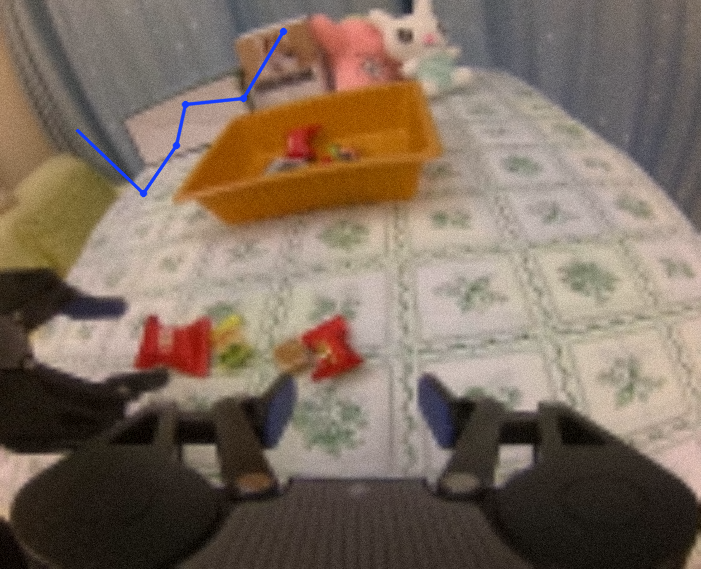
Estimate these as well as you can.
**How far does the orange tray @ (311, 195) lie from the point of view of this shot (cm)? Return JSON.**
{"result_cm": 33.3}

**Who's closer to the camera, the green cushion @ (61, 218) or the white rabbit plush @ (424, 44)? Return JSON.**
{"result": "white rabbit plush"}

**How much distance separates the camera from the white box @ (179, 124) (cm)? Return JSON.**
{"result_cm": 56.4}

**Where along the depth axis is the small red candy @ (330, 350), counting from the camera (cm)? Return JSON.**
{"result_cm": 21.8}

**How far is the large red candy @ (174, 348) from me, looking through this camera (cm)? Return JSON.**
{"result_cm": 24.3}

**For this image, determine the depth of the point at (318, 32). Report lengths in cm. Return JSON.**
{"result_cm": 48.2}

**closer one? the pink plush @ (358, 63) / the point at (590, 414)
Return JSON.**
{"result": "point at (590, 414)"}

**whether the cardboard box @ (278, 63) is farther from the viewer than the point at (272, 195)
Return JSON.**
{"result": true}

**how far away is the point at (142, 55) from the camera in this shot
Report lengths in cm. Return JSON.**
{"result_cm": 80.0}

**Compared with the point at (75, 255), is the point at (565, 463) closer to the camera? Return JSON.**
{"result": true}

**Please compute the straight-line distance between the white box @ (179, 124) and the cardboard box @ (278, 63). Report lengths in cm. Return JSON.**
{"result_cm": 22.0}

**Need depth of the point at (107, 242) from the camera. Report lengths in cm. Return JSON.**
{"result_cm": 44.8}

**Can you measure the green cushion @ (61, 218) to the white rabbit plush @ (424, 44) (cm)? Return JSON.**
{"result_cm": 121.7}

